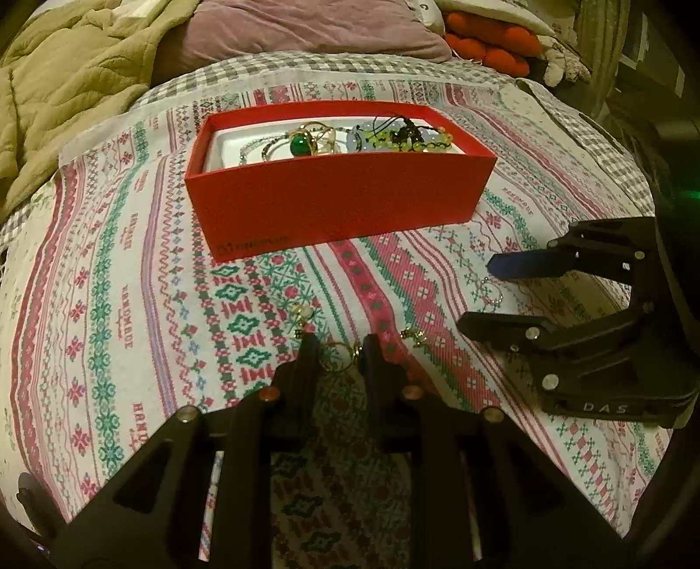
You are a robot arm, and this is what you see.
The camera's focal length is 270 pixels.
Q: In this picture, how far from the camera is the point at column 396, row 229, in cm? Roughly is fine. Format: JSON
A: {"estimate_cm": 17}
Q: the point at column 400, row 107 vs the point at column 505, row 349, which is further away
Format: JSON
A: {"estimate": "point at column 400, row 107"}
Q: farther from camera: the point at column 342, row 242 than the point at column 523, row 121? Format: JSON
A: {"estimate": false}
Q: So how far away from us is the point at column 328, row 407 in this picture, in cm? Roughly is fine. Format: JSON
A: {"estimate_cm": 10}
